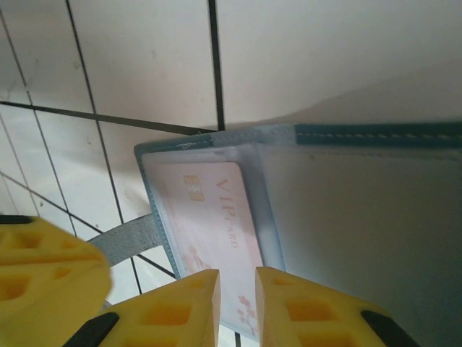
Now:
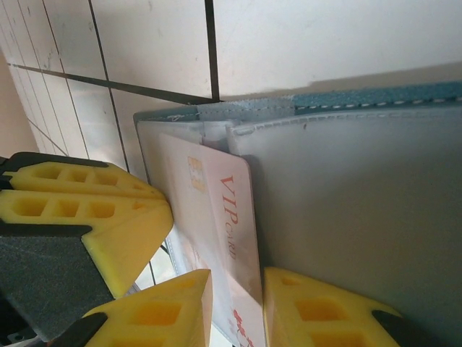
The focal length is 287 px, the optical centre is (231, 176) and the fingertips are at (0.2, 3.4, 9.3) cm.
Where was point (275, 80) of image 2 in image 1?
[279, 114]
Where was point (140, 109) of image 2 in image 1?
[143, 141]
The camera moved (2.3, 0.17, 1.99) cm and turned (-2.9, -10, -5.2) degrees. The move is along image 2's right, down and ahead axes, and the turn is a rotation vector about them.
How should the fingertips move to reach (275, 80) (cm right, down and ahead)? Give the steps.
In image 1: (279, 114)
Lens distortion: small
With the camera's turn undone = (279, 114) rotated by (2.9, 10, 5.2) degrees = (340, 102)
Parallax in x = 340 - 275 = 65 px
Pixels from centre = 340 - 231 = 109 px
Depth = (focal length * move right - pixels from centre * move ahead) / parallax = (287 * 2.3 - 109 * 1.99) / 65 = (660.1 - 216.91) / 65 = 443.19 / 65 = 6.8 cm
Right of the camera = (x - centre x) * depth / focal length = (275 - 231) * 6.8 / 287 = 1.0 cm
Down from the camera = (y - centre y) * depth / focal length = (80 - 176) * 6.8 / 287 = -2.3 cm
From the fingertips = (right, down, depth) - fingertips = (1.0, -2.3, 6.8) - (0.2, 3.4, 9.3) = (0.8, -5.7, -2.5) cm
Would the fingertips close on that exact spot? no
